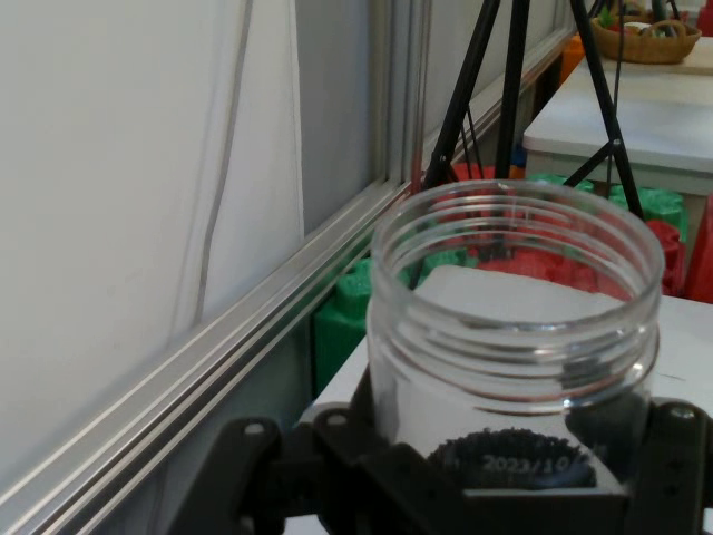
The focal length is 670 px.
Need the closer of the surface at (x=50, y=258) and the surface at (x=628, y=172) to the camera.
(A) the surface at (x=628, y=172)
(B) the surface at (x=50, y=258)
(B)
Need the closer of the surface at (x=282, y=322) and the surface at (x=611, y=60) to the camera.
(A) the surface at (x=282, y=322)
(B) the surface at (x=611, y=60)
(A)
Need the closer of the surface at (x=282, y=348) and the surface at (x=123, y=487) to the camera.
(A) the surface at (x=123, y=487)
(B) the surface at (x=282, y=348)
(A)
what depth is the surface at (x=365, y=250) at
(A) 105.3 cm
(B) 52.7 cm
(A)
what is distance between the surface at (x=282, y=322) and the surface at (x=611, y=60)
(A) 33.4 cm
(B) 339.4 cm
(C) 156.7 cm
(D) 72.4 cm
(C)
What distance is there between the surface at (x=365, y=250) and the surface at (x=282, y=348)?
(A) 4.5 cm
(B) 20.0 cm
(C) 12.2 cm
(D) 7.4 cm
(B)
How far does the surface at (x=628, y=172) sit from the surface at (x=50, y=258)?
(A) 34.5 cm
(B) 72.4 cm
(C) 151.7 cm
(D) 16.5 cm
(B)
